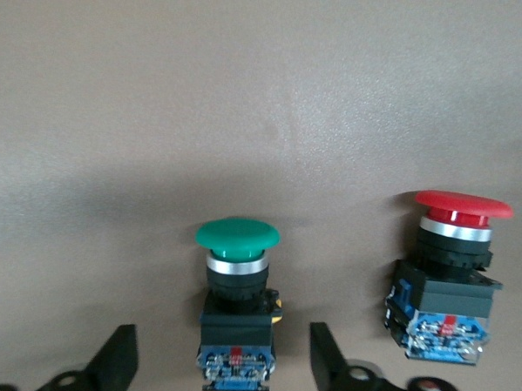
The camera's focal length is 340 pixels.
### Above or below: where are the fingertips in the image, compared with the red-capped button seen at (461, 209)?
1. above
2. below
2. below

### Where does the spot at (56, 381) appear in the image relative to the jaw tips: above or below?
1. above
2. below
2. below

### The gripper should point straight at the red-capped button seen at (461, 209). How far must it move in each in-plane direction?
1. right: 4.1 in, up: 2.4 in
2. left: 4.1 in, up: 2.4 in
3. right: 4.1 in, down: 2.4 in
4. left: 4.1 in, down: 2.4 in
1. right: 4.1 in, up: 2.4 in

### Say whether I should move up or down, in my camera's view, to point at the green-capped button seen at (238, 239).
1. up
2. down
1. up

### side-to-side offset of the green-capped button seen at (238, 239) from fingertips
right: 0.3 in

